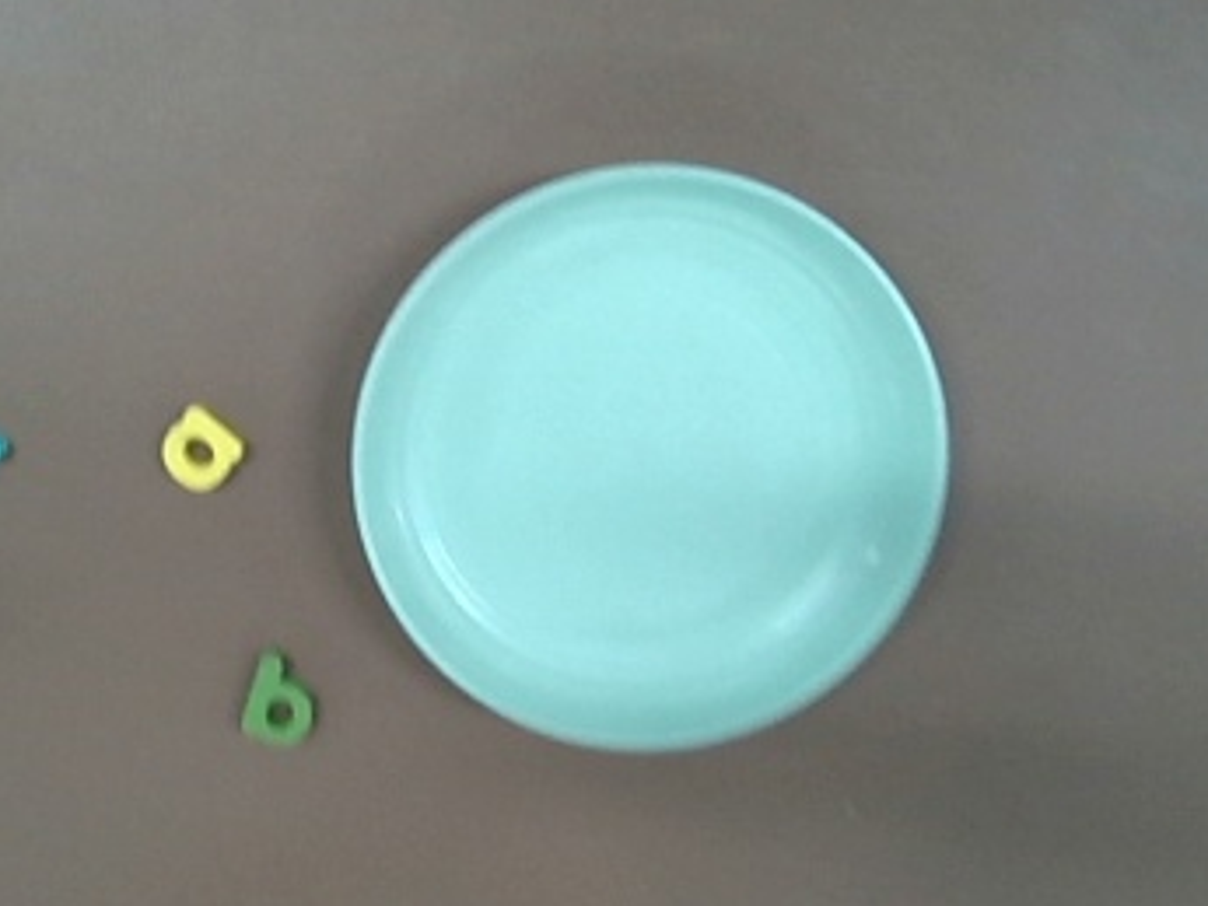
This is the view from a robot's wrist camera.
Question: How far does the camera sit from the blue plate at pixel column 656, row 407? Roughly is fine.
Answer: 47 cm

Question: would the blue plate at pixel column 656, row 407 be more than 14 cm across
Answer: yes

